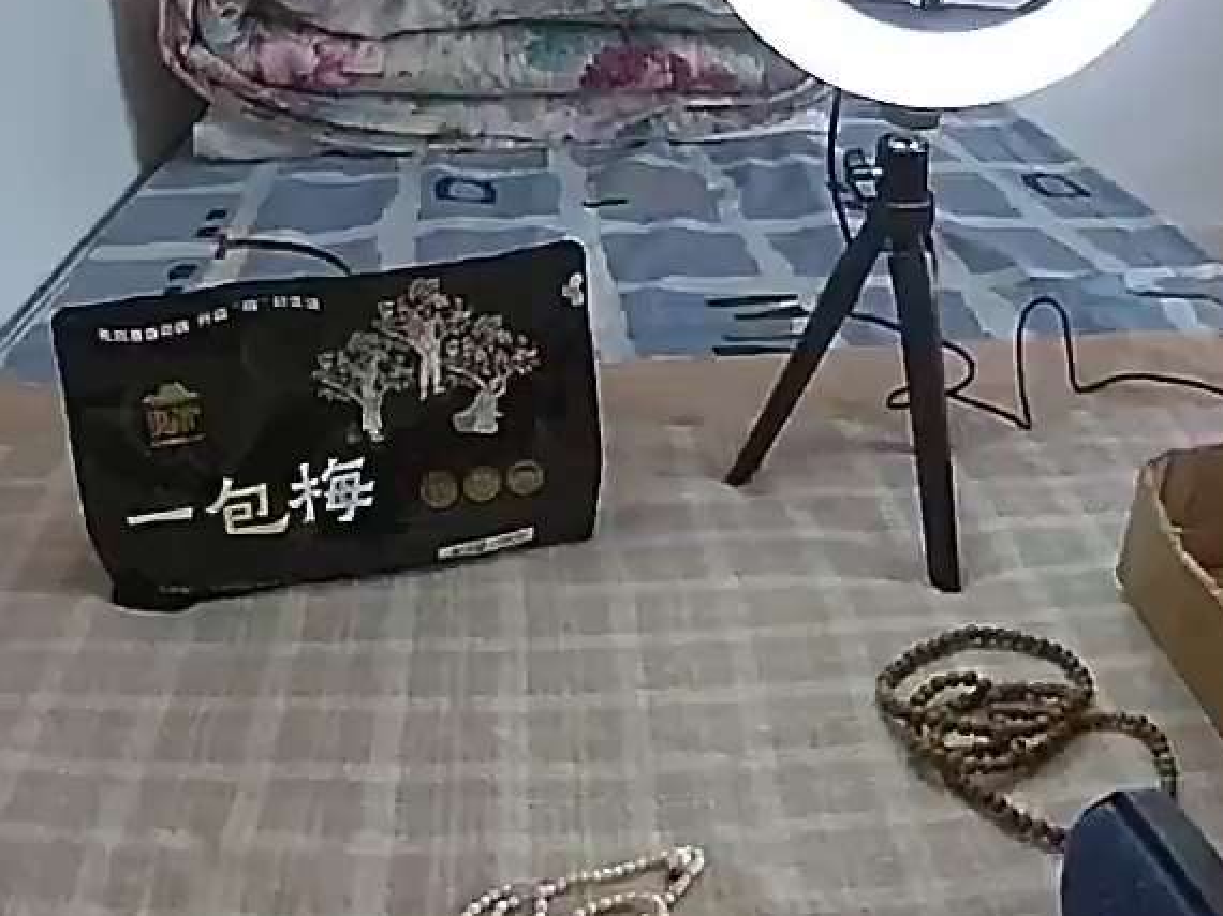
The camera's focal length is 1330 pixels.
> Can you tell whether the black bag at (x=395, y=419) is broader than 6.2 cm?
Yes
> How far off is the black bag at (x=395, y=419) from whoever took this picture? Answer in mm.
584 mm
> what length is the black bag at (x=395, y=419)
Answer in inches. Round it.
9 in
